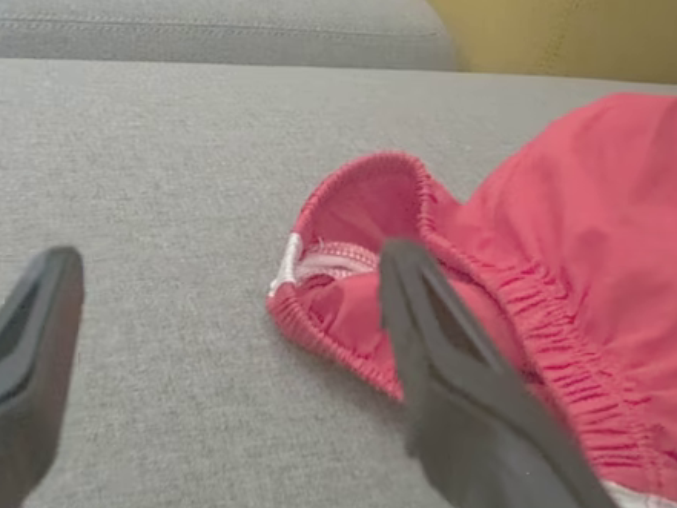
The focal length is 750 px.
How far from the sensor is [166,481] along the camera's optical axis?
209 millimetres

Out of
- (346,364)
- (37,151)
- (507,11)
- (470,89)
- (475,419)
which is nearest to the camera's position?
(475,419)

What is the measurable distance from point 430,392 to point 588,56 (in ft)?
2.35

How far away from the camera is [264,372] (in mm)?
247

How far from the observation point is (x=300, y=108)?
16.35 inches

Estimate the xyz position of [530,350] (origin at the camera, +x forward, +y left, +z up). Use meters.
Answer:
(0.230, -0.055, -0.028)

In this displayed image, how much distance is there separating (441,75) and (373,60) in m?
0.19

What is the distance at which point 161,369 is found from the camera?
0.24 meters

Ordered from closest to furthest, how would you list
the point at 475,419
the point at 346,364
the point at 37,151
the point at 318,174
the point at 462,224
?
the point at 475,419
the point at 346,364
the point at 462,224
the point at 37,151
the point at 318,174

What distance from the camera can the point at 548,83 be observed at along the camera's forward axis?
1.821 ft

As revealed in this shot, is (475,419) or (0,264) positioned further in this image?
(0,264)

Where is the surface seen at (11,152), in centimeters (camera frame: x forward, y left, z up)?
(31.1, 14.3, 4.4)

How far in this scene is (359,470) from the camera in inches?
9.05

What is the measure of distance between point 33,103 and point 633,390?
0.958ft

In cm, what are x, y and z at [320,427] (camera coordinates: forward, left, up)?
(23.7, 0.6, -5.3)

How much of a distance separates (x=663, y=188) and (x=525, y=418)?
8.91 inches

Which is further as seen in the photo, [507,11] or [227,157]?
[507,11]

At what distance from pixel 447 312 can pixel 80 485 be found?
0.477 feet

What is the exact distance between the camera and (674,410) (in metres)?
0.21

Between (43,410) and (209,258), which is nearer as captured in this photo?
(43,410)

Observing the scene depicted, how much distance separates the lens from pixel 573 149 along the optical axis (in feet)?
0.90

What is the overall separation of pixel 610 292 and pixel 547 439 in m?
0.17

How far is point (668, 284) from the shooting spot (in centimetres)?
23.1
